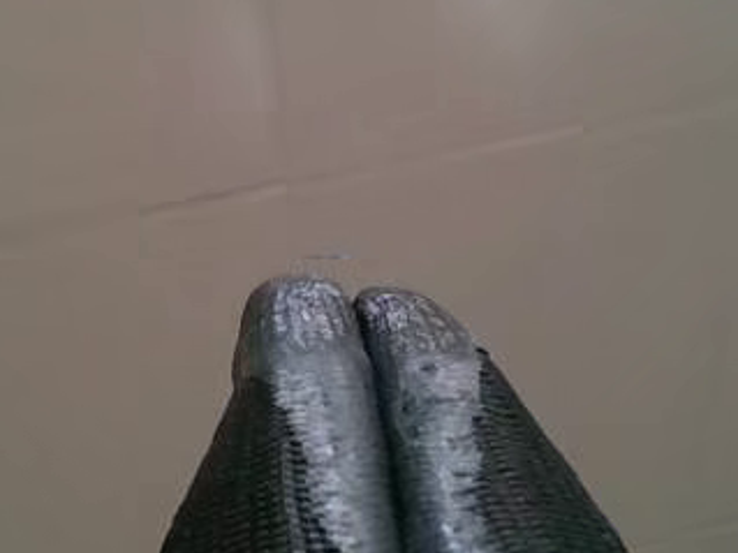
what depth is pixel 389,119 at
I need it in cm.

I'd estimate 36.5 cm.

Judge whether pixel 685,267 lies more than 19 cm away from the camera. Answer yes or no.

Yes.

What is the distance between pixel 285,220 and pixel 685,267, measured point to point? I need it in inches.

I get 6.9 in.

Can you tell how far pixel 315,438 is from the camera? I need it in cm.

I'd say 6.7 cm.

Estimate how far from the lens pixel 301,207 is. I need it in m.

Pixel 301,207 sits about 0.386 m away.

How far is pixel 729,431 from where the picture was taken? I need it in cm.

Roughly 47.6 cm from the viewpoint.

